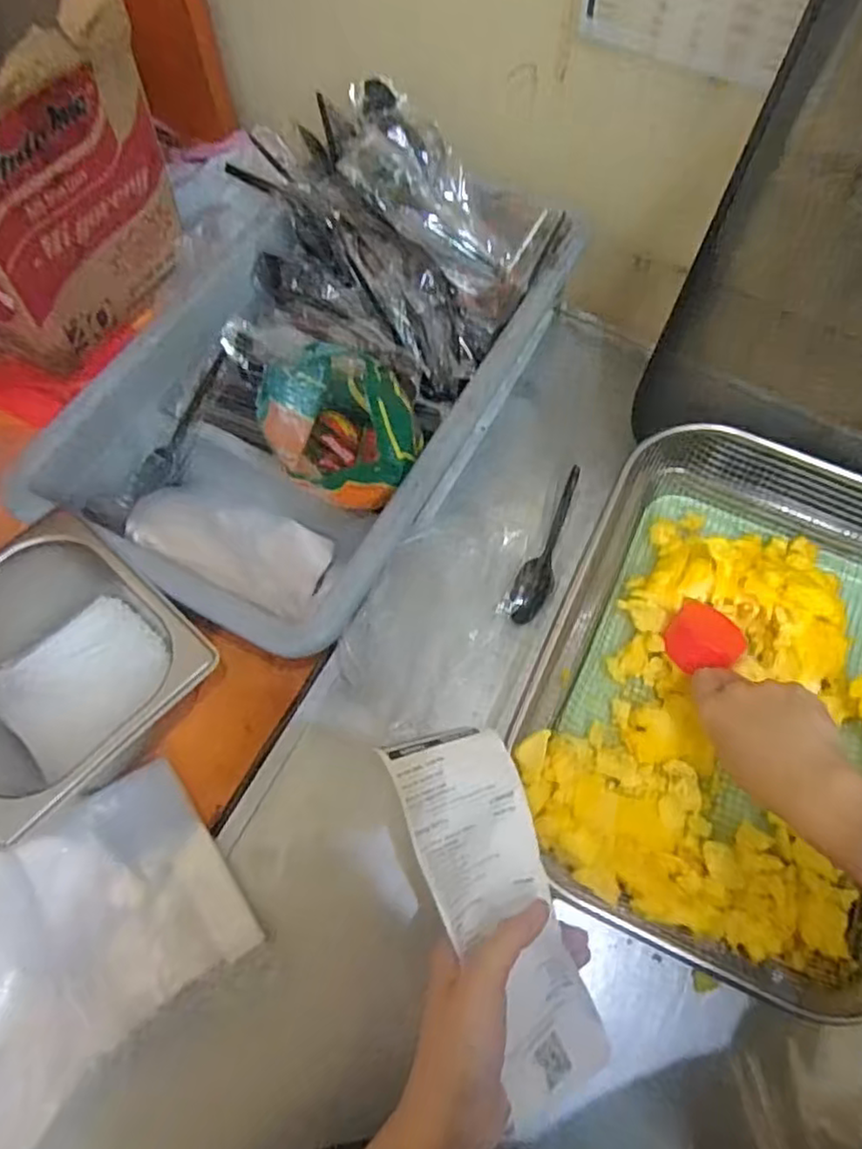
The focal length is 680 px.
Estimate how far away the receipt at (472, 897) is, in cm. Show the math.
Edges: (436, 735), (563, 1104)
Actual size parallel to the image plane ≈ 22.2 cm
Size in pixels = √((563 - 436)² + (1104 - 735)²) = 390 px
Depth = focal length × actual size / size in pixels = 680 × 22.2 / 390 = 38.7 cm
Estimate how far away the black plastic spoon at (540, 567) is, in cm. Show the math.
Edges: (579, 474), (508, 613)
Actual size parallel to the image plane ≈ 13.2 cm
Size in pixels = √((579 - 508)² + (613 - 474)²) = 156 px
Depth = focal length × actual size / size in pixels = 680 × 13.2 / 156 = 57.5 cm
